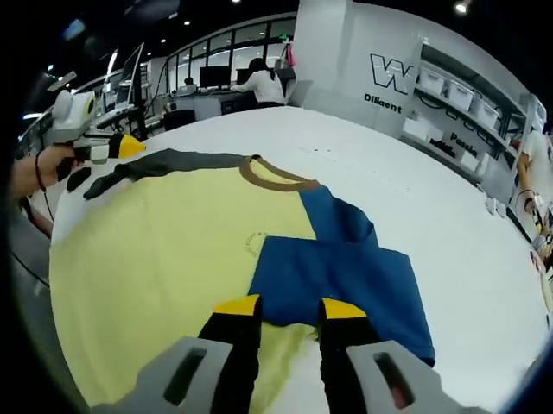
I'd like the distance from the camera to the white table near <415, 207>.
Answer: 11.0 in or so.
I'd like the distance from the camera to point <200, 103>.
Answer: 70.7 in or so.
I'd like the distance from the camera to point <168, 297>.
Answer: 4.9 in or so.
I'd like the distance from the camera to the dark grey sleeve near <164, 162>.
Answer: 11.5 in or so.
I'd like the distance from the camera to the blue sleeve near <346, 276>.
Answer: 6.0 in or so.
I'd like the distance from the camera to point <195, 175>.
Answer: 10.6 in or so.
